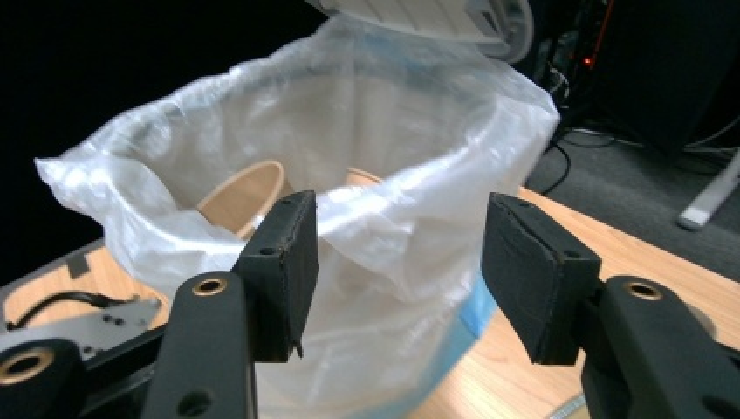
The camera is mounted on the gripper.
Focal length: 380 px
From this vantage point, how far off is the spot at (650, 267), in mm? approximately 405 millimetres
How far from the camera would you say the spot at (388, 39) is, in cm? approximately 26.5 centimetres
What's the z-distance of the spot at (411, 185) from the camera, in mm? approximately 151 millimetres
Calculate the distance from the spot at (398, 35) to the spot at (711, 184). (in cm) approximately 171.5 centimetres
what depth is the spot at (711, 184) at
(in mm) approximately 1416 millimetres
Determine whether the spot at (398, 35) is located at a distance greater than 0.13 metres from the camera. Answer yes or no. yes
